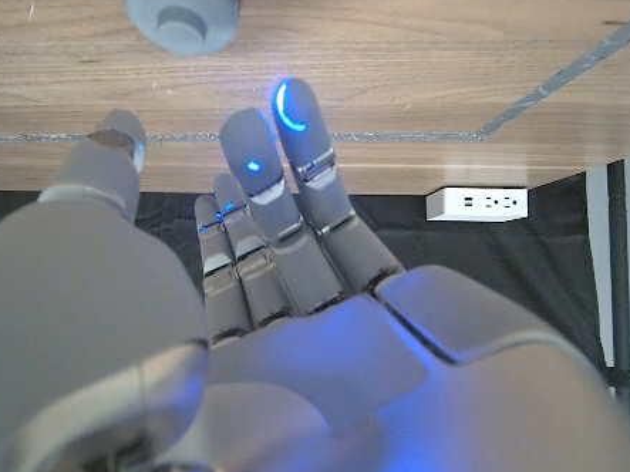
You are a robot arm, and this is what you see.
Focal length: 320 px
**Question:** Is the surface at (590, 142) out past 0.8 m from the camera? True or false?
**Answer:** false

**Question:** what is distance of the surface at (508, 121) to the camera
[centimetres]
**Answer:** 35.0

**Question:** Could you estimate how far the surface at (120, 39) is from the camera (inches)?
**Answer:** 7.8

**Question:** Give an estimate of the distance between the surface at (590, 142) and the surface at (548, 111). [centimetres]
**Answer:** 13.0

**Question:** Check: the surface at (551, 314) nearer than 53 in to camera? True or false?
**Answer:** true

